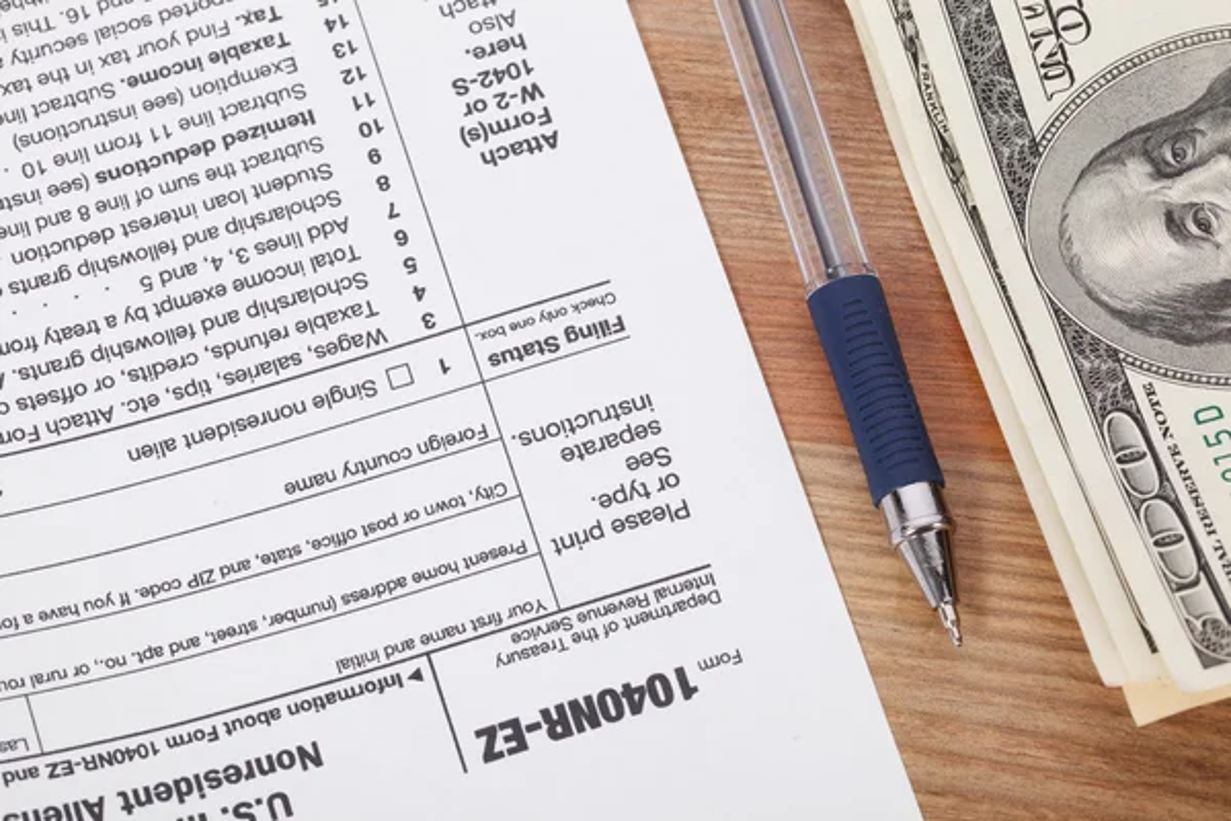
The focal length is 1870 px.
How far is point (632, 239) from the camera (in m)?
0.287
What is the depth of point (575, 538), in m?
0.283
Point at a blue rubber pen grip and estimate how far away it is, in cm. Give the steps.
Position in the image: (875, 384)
Edge pixels: (840, 280), (905, 485)
Span in pixels = √((905 - 840)² + (485 - 280)²) = 215 px
Physical span ≈ 3.2 cm
Distance = focal length · physical span / span in pixels = 1870 · 3.2 / 215 = 27.8 cm
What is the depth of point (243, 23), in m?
0.292
